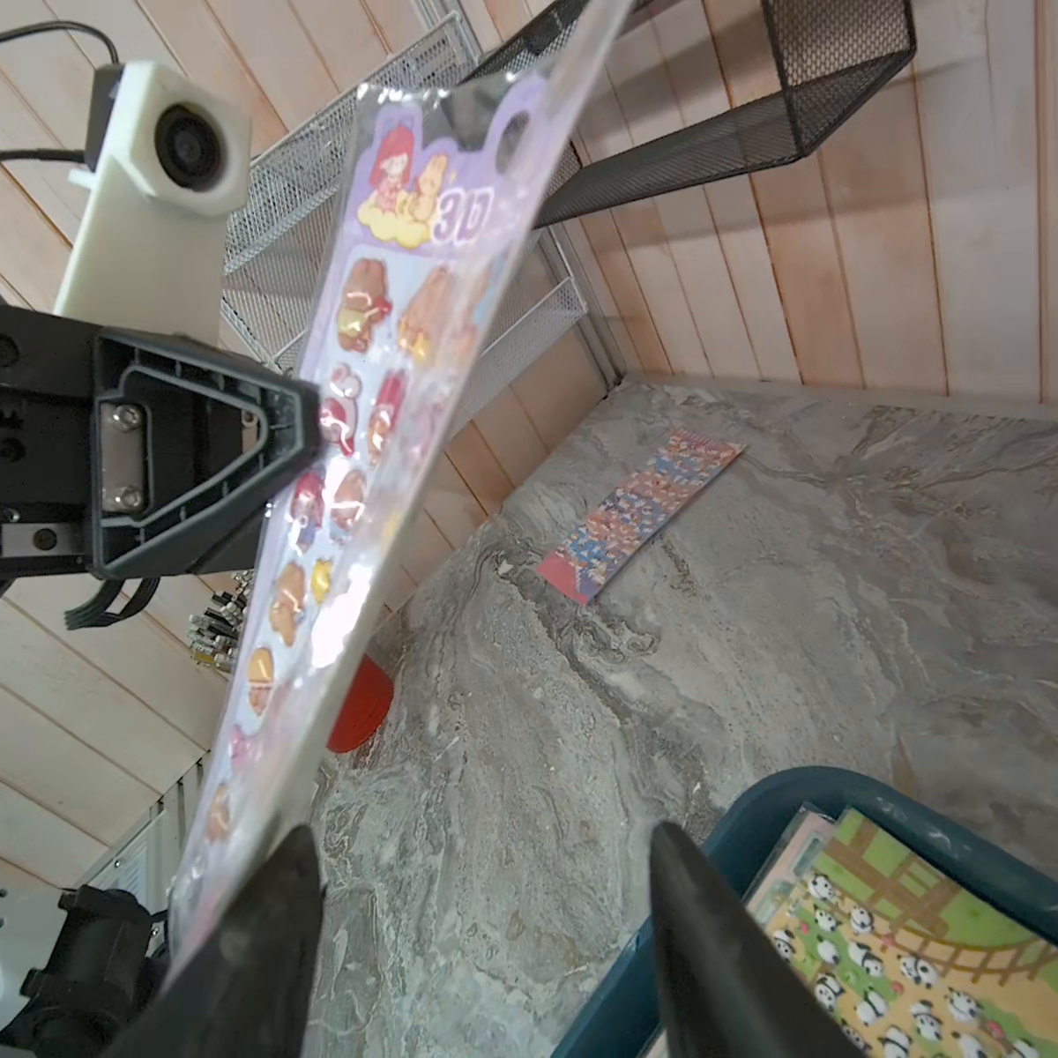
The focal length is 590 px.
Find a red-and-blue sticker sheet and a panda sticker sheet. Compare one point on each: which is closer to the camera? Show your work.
Red-and-blue sticker sheet: pixel (643, 515), depth ≈ 60.4 cm
Panda sticker sheet: pixel (913, 954), depth ≈ 24.5 cm
Compare the depths: 24.5 < 60.4
Answer: panda sticker sheet
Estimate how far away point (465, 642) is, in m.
0.624
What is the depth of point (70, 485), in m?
0.164
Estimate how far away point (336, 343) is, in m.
0.140
